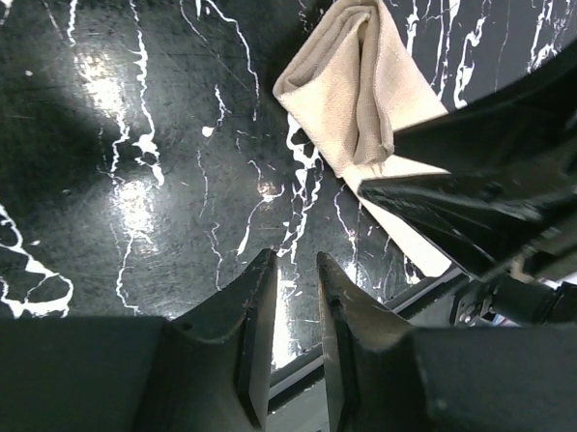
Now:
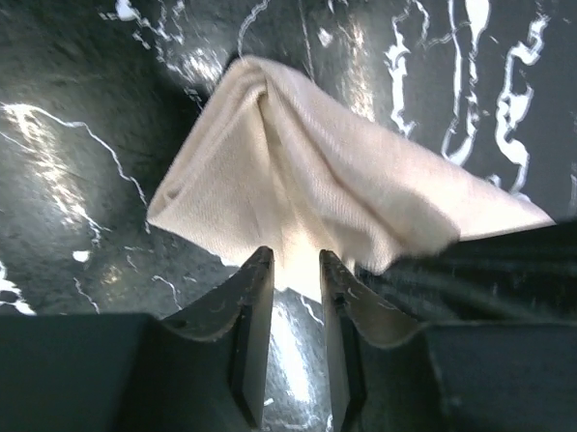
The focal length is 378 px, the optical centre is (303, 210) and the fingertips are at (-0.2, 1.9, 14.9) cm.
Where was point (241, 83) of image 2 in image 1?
[348, 10]
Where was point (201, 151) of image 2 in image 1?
[315, 54]
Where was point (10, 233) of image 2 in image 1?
[166, 100]
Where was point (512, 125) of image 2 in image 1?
[462, 87]
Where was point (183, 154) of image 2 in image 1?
[299, 55]
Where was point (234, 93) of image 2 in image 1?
[342, 16]
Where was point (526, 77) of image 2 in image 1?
[472, 56]
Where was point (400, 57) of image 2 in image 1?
[414, 23]
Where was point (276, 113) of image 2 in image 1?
[370, 36]
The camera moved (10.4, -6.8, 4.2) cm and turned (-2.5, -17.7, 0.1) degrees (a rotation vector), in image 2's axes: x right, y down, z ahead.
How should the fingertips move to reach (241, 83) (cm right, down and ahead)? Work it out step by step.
Match in image 1: (348, 10)
Lens distortion: small
Corrected for the turn = (348, 10) rotated by (2.5, 17.7, -0.1) degrees = (478, -32)
Disparity in x = 478 − 241 = 237 px
Pixels from centre = 478 − 303 = 175 px
Depth = (focal length × move right − pixels from centre × move ahead) / disparity = (378 × 10.4 − 175 × 4.2) / 237 = (3931.2 − 735) / 237 = 3196.2 / 237 = 13.5 cm
Right of the camera = (x − centre x) × depth / focal length = (241 − 303) × 13.5 / 378 = -2.2 cm
Down from the camera = (y − centre y) × depth / focal length = (83 − 210) × 13.5 / 378 = -4.5 cm
Offset = (right, down, depth) − fingertips = (-2.2, -4.5, 13.5) − (-0.2, 1.9, 14.9) = (-2.0, -6.4, -1.4) cm
Would the fingertips close on that exact spot? no
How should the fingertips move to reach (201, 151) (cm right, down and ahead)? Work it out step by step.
Match in image 1: (315, 54)
Lens distortion: small
Corrected for the turn = (315, 54) rotated by (2.5, 17.7, -0.1) degrees = (438, 24)
Disparity in x = 438 − 201 = 237 px
Pixels from centre = 438 − 303 = 135 px
Depth = (focal length × move right − pixels from centre × move ahead) / disparity = (378 × 10.4 − 135 × 4.2) / 237 = (3931.2 − 567) / 237 = 3364.2 / 237 = 14.2 cm
Right of the camera = (x − centre x) × depth / focal length = (201 − 303) × 14.2 / 378 = -3.8 cm
Down from the camera = (y − centre y) × depth / focal length = (151 − 210) × 14.2 / 378 = -2.2 cm
Offset = (right, down, depth) − fingertips = (-3.8, -2.2, 14.2) − (-0.2, 1.9, 14.9) = (-3.6, -4.1, -0.7) cm
Would the fingertips close on that exact spot? no
